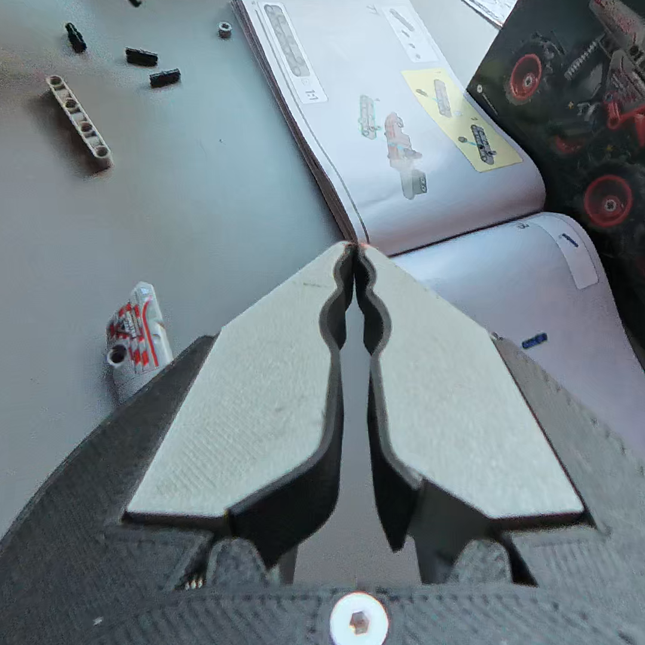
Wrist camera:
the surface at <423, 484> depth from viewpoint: 6.9 cm
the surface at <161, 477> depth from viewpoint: 7.2 cm
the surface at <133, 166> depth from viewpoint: 24.1 cm
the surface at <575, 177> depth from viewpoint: 25.4 cm
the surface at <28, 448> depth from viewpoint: 19.1 cm
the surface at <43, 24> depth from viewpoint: 26.2 cm
